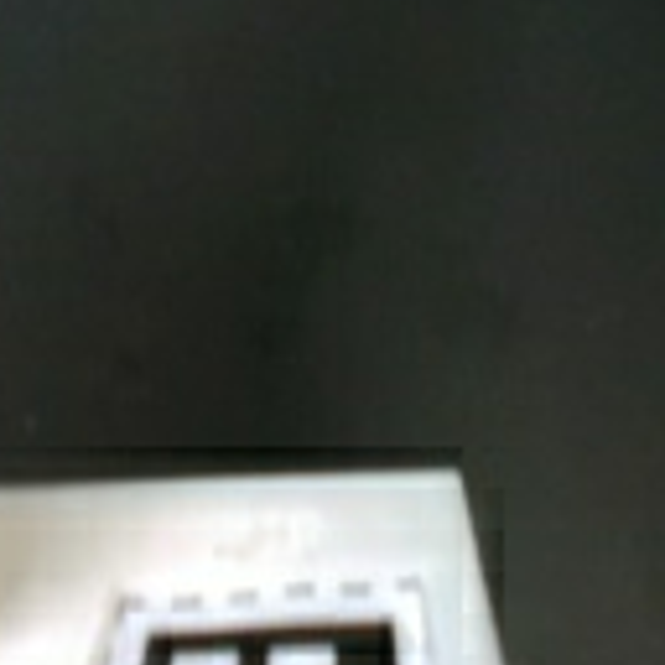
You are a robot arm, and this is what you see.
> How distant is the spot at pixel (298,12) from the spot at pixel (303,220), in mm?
~18mm
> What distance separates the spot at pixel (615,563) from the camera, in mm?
About 135mm from the camera.
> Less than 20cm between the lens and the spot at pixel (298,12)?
yes
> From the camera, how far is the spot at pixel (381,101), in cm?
12.4cm.
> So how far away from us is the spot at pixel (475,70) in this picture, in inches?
Around 4.8in.
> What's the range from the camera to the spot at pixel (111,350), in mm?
About 130mm.
